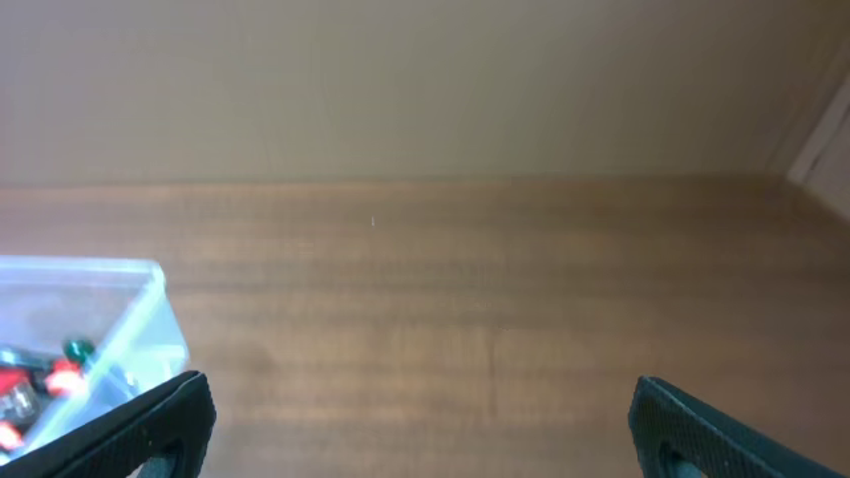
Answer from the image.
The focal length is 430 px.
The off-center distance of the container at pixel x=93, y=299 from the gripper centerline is 28.9 cm to the left.
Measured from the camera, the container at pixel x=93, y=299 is 37.4 cm away.
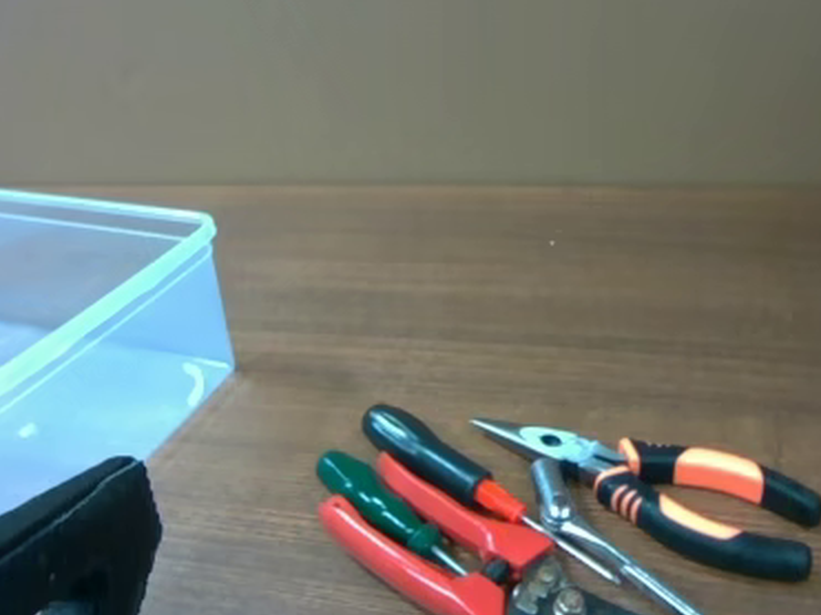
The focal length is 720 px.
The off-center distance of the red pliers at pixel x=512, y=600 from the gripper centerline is 0.3 cm to the right.
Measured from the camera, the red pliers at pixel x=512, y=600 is 27.2 cm away.
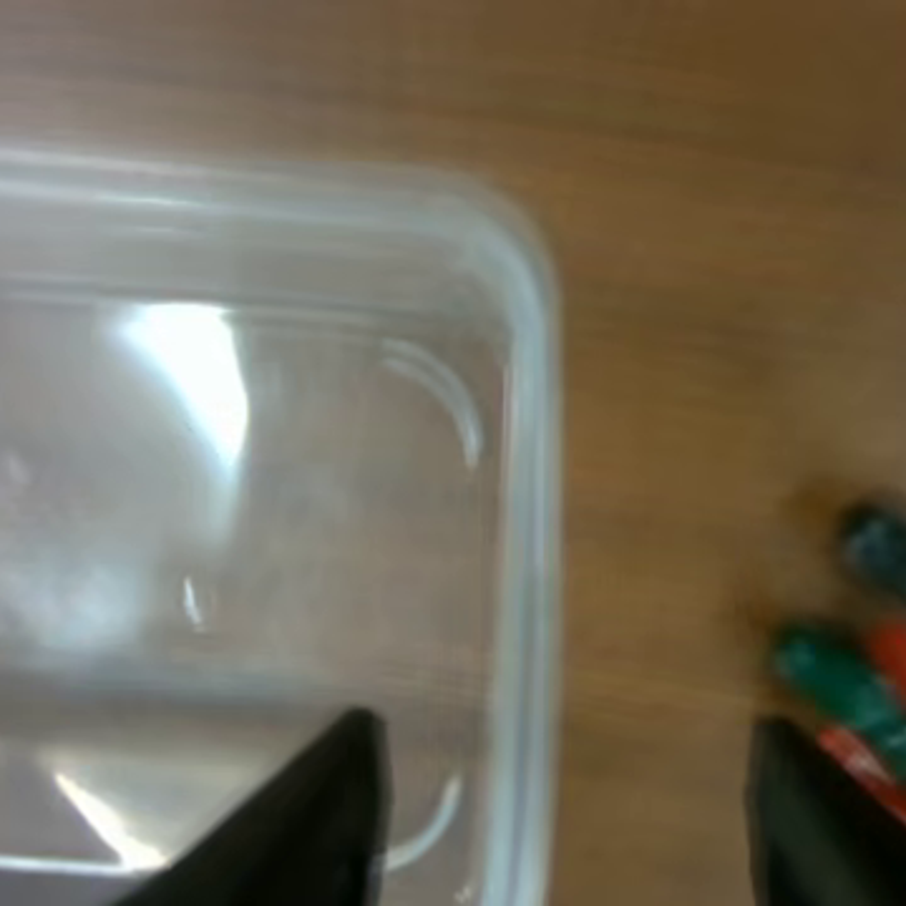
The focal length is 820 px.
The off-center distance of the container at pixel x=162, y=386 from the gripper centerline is 11.0 cm to the left.
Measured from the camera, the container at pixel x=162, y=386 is 22.0 cm away.
